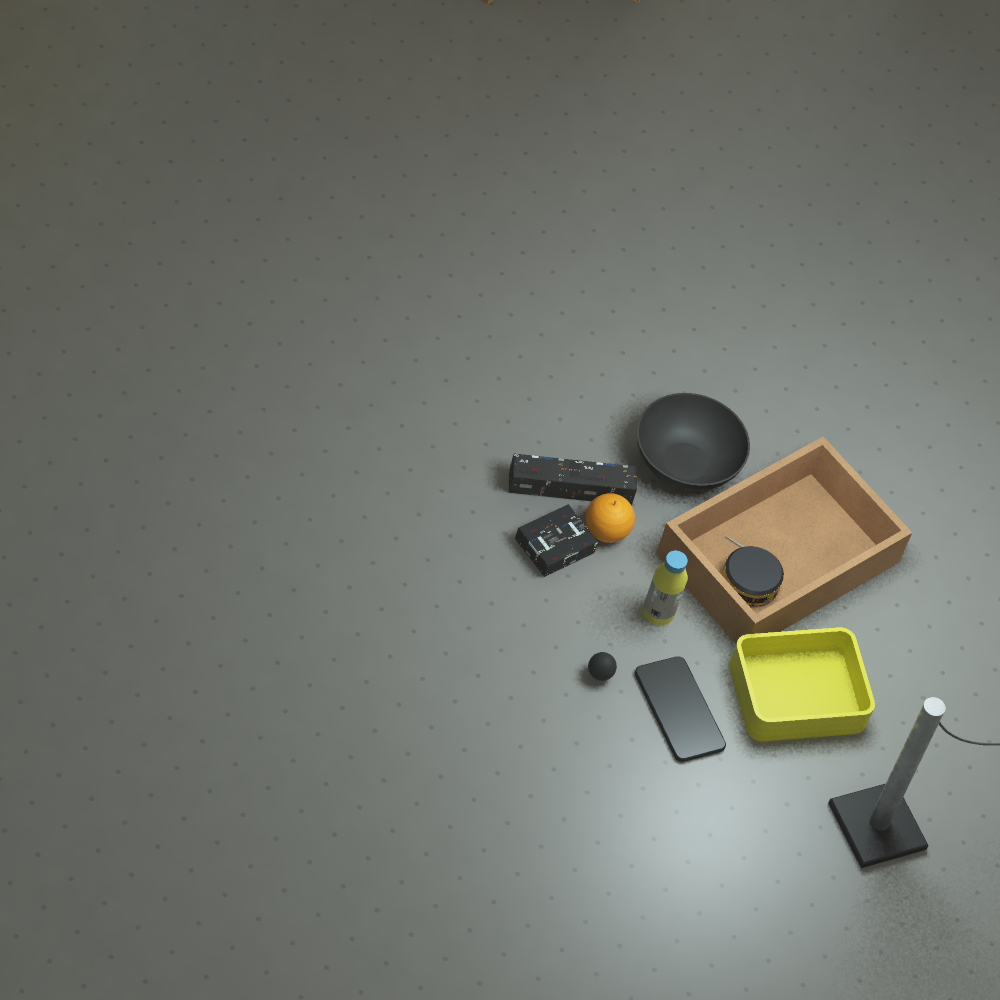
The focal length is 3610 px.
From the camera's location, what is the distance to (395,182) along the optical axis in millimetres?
5495

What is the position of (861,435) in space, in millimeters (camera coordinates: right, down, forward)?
(536, -96, 5352)

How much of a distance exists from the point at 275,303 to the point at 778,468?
30.77 inches

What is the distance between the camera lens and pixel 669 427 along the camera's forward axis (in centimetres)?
528.3

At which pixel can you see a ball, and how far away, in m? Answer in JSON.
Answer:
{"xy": [602, 666], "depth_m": 4.988}

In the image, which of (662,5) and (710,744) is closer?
(710,744)

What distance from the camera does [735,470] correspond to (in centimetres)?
522.8

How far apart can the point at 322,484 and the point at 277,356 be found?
235 millimetres

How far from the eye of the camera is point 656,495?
5.224 m

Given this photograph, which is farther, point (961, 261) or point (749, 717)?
point (961, 261)

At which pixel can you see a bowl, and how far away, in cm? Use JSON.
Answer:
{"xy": [692, 441], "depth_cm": 528.7}

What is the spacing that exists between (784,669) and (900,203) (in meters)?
0.928

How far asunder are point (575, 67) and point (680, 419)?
714 mm

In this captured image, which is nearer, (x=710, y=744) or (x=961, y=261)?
(x=710, y=744)

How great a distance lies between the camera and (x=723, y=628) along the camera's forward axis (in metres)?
5.101

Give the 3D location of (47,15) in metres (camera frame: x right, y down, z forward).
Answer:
(-0.700, -0.749, 5.580)

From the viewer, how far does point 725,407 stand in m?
5.265

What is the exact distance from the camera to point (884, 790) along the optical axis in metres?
4.868

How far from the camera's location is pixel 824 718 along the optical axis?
498.1cm
